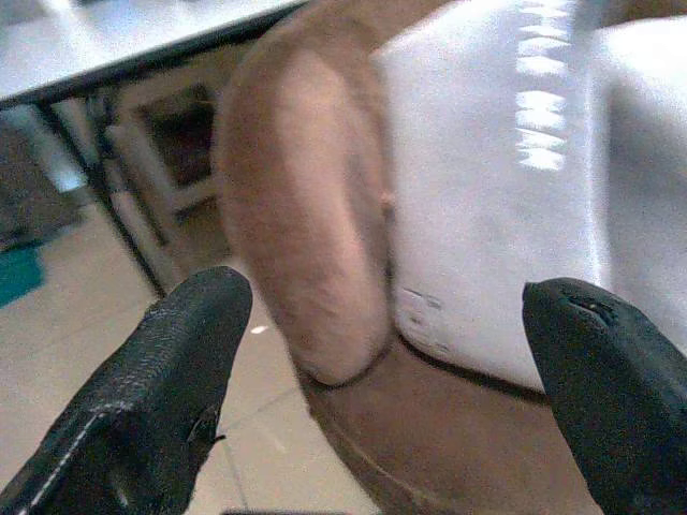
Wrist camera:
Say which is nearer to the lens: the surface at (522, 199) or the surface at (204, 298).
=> The surface at (204, 298) is nearer.
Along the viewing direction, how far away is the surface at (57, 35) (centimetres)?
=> Estimated at 80.4 cm.
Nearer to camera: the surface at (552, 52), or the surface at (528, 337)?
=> The surface at (528, 337), by the look of it.
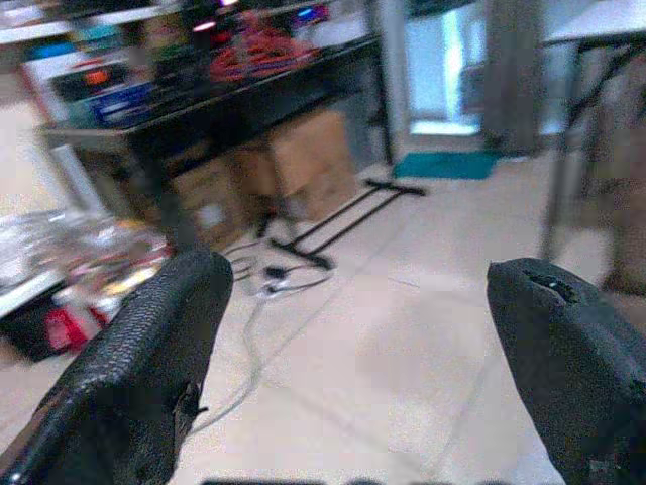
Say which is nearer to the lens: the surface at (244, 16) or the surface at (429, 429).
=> The surface at (429, 429) is nearer.
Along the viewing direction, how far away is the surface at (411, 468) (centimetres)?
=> Estimated at 88.6 cm.
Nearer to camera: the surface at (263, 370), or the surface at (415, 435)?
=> The surface at (415, 435), by the look of it.
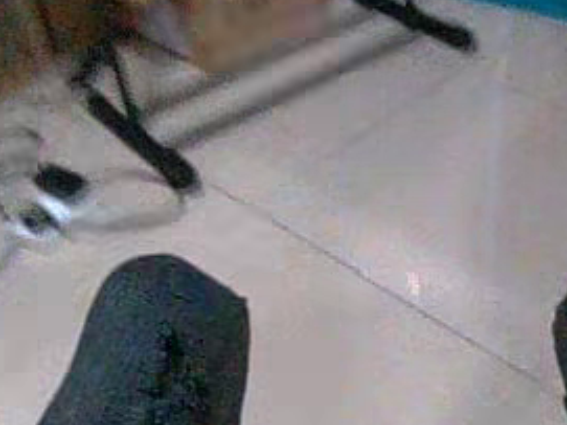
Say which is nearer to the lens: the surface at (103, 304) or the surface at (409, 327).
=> The surface at (103, 304) is nearer.
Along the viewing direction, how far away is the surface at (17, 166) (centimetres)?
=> Estimated at 147.4 cm.
